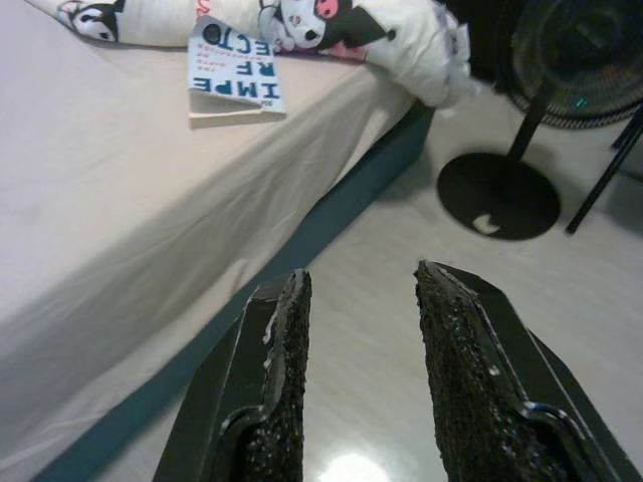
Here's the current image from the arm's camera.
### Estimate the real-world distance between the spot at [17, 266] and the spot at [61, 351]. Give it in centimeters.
approximately 11.5 cm

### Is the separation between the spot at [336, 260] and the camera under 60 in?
yes

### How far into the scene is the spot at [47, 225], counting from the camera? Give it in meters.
approximately 0.513 m

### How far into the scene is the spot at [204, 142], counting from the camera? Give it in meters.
approximately 0.606 m

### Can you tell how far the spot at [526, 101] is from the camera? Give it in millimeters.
approximately 840 mm

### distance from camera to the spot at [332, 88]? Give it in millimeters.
approximately 689 mm

